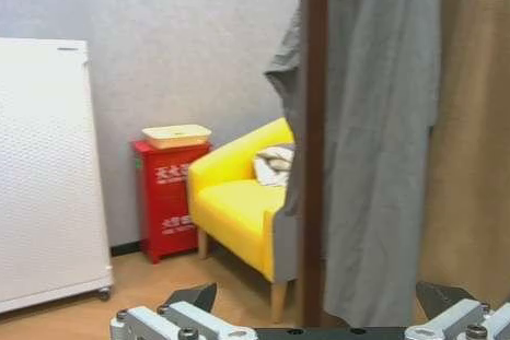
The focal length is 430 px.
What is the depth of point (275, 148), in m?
2.190
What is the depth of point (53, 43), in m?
1.507
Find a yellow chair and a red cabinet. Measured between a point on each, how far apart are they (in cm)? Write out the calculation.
Yellow chair: pixel (236, 203), depth ≈ 185.9 cm
Red cabinet: pixel (171, 196), depth ≈ 213.5 cm
Gap across the image ≈ 36.4 cm
Depth gap = 213.5 − 185.9 = 27.6 cm
Straight-line distance = √(gap across the image² + depth gap²) = √(36.4² + 27.6²) = 45.7 cm
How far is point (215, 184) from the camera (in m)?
2.111
